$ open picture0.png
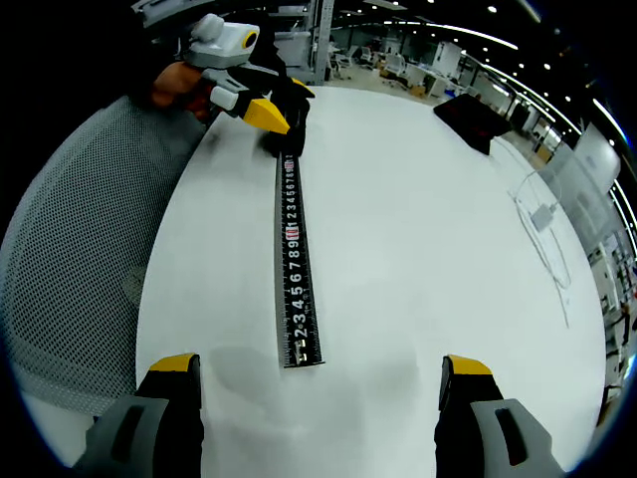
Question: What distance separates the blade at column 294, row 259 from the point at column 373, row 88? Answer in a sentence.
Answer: The distance of the blade at column 294, row 259 from the point at column 373, row 88 is about 360.2 centimeters.

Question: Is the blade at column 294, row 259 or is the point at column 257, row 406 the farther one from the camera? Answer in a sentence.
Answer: Checking the blade at column 294, row 259 against the point at column 257, row 406, the farther from the camera turns out to be the blade at column 294, row 259.

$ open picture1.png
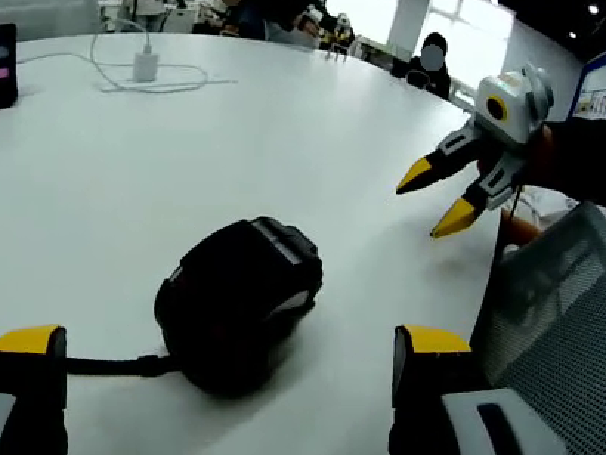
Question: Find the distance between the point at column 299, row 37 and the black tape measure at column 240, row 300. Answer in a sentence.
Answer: The actual distance between the point at column 299, row 37 and the black tape measure at column 240, row 300 is close to 169.7 centimeters.

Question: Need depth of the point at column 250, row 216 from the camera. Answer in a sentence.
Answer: The estimated depth of the point at column 250, row 216 from the camera is 29.0 centimeters.

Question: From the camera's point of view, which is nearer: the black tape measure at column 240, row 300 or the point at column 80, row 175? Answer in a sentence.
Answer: Comparing the black tape measure at column 240, row 300 with the point at column 80, row 175, the nearer to the camera is the black tape measure at column 240, row 300.

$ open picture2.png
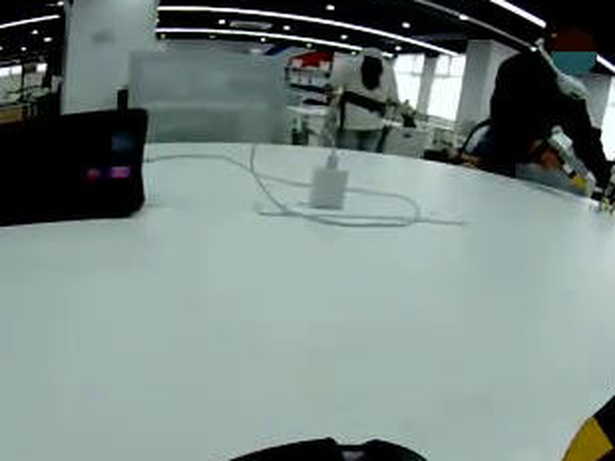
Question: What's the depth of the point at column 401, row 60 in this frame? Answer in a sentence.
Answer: The estimated depth of the point at column 401, row 60 from the camera is 630.8 centimeters.

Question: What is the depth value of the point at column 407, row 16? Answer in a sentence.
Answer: The scene depth at the point at column 407, row 16 is 609.6 centimeters.

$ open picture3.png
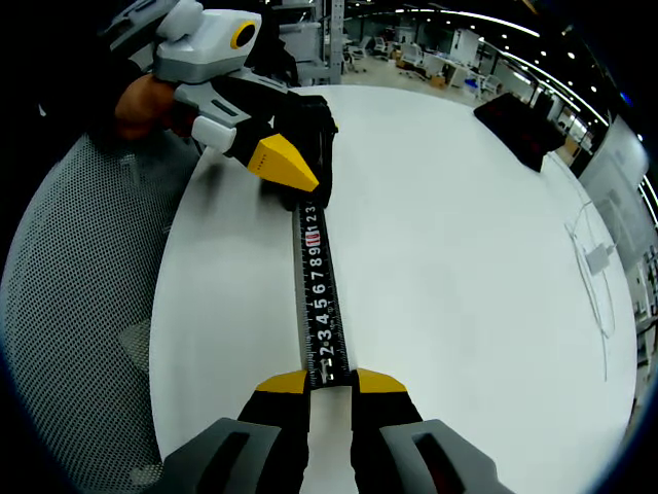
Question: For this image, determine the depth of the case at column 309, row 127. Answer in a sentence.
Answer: Relative to the camera, the case at column 309, row 127 sits at a depth of 14.2 centimeters.

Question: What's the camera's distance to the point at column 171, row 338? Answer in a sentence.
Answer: The z-distance from the camera to the point at column 171, row 338 is 13.0 centimeters.

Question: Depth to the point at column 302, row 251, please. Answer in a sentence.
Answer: Seen from the camera, the point at column 302, row 251 lies at a depth of 15.2 centimeters.

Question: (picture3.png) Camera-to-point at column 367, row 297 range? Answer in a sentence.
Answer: The range from the camera to the point at column 367, row 297 is 15.1 centimeters.

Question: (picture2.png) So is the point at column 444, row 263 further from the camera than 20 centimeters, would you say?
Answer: yes

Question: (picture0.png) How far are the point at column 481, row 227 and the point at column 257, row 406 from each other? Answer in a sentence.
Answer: The straight-line distance between the point at column 481, row 227 and the point at column 257, row 406 is 30.8 centimeters.

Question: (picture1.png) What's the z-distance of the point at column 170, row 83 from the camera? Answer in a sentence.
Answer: Measured from the camera, the point at column 170, row 83 is 51.0 centimeters away.

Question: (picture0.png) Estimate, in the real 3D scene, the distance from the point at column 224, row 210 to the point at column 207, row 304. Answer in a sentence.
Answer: The point at column 224, row 210 and the point at column 207, row 304 are 9.5 centimeters apart.

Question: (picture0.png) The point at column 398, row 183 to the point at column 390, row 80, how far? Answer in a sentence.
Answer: In the real scene, the point at column 398, row 183 and the point at column 390, row 80 are separated by 405.5 centimeters, point to point.

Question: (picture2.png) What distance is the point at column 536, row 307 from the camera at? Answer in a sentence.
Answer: The point at column 536, row 307 is at a depth of 36.9 centimeters.

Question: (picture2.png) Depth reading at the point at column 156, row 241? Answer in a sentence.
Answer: The camera sees the point at column 156, row 241 at a depth of 40.7 centimeters.

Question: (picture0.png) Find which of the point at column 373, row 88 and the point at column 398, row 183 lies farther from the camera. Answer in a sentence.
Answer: Of the two, the point at column 373, row 88 and the point at column 398, row 183, the farther is the point at column 373, row 88.

